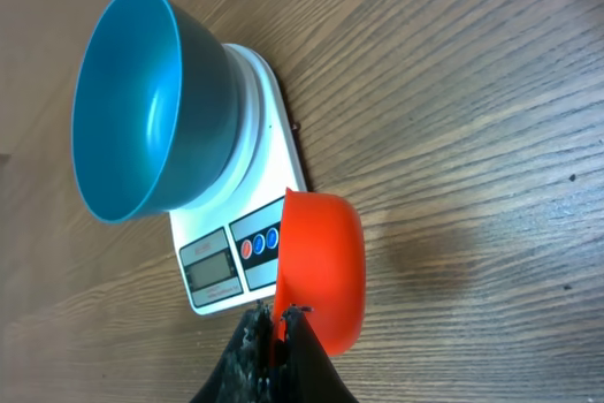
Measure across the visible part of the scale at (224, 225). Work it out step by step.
Actual size ≈ 20.5 cm
Edge pixels: (203, 314), (276, 79)
Size in the image = sqrt((276 - 203)^2 + (314 - 79)^2) = 246 px
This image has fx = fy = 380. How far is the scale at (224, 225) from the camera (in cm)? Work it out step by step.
Distance = focal length * actual size / size in the image = 380 * 20.5 / 246 = 31.7 cm
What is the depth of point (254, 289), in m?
0.285
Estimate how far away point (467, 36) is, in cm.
21.0
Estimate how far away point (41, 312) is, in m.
0.634
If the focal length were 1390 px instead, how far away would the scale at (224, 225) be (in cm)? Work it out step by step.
Distance = focal length * actual size / size in the image = 1390 * 20.5 / 246 = 115.8 cm
